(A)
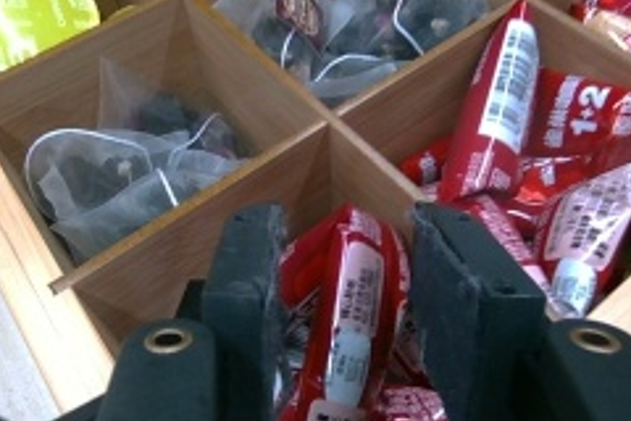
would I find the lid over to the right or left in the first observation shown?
left
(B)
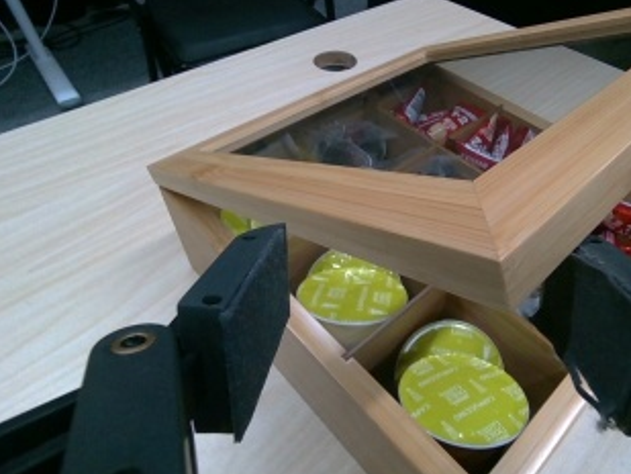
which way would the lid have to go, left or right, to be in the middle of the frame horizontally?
left
